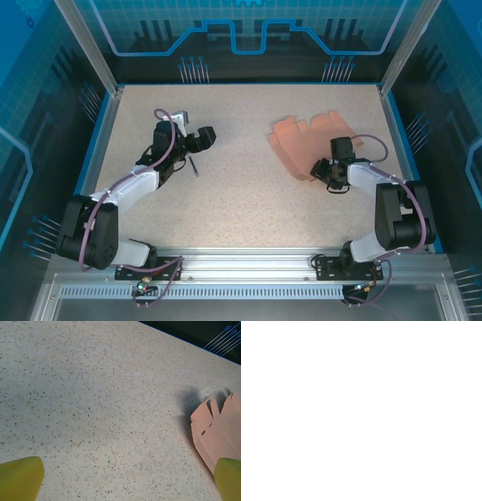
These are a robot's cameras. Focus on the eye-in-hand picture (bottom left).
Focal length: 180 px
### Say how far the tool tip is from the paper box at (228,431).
Approximately 0.440 meters

